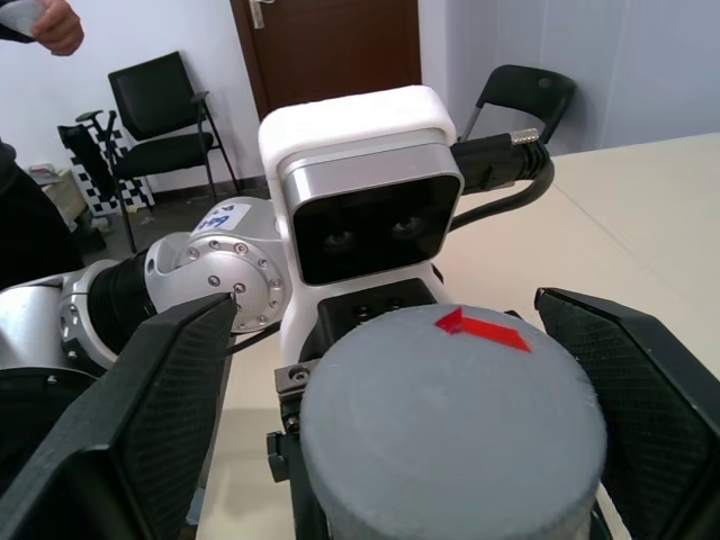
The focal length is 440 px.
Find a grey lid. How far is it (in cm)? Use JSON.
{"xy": [439, 435], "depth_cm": 6.2}
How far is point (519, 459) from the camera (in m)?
0.059
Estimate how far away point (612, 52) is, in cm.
87.2
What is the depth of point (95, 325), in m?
0.219
